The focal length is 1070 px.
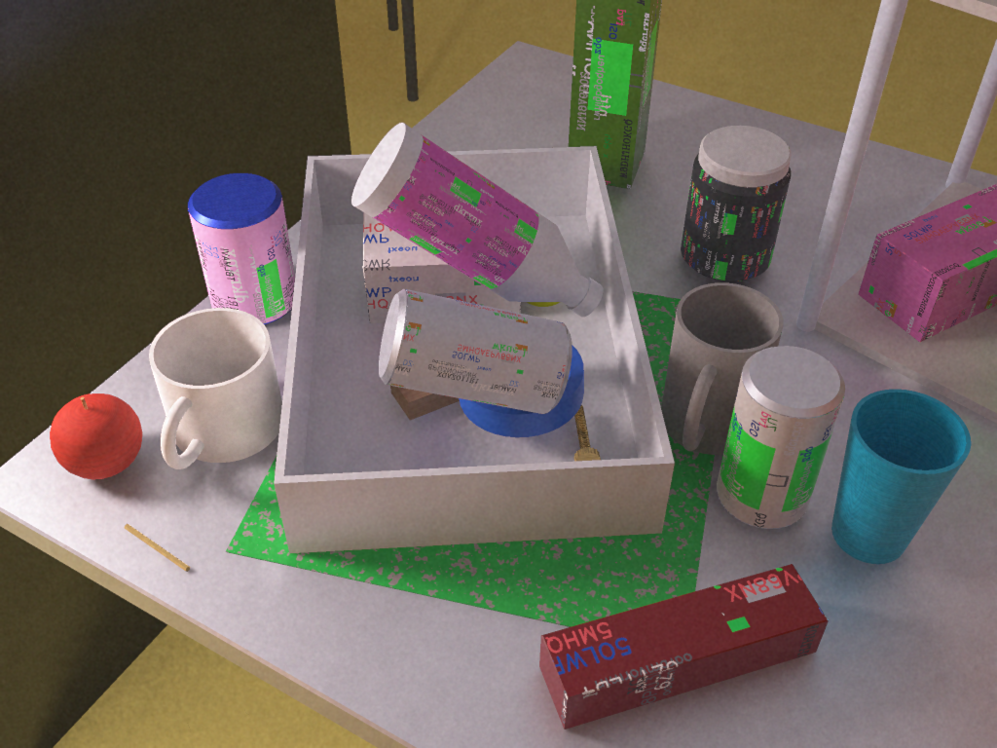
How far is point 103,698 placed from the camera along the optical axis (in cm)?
150.2

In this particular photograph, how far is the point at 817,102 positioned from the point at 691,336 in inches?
83.96

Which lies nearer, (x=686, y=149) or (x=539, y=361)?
(x=539, y=361)

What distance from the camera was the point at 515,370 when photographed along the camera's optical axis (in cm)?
71.5

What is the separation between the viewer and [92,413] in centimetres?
75.6

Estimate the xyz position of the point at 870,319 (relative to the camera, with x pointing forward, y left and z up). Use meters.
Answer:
(0.904, -0.314, 0.046)

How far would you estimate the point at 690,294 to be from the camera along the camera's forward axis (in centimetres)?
77.7

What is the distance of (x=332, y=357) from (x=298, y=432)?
0.12 m

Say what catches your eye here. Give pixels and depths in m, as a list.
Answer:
- bottle [470, 223]: 0.771 m
- cup [887, 489]: 0.674 m

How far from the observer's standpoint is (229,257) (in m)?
0.85

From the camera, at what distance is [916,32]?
2.93 m

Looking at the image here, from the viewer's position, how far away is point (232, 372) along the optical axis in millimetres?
850

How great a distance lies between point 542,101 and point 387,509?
615 millimetres

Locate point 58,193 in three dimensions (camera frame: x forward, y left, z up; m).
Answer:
(1.114, 0.457, 0.188)

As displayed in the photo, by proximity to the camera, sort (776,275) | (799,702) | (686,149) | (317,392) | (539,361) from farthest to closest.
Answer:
(686,149) > (776,275) > (317,392) > (539,361) > (799,702)

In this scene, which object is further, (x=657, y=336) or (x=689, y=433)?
(x=657, y=336)

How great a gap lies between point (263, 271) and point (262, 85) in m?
0.55

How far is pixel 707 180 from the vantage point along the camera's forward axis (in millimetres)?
896
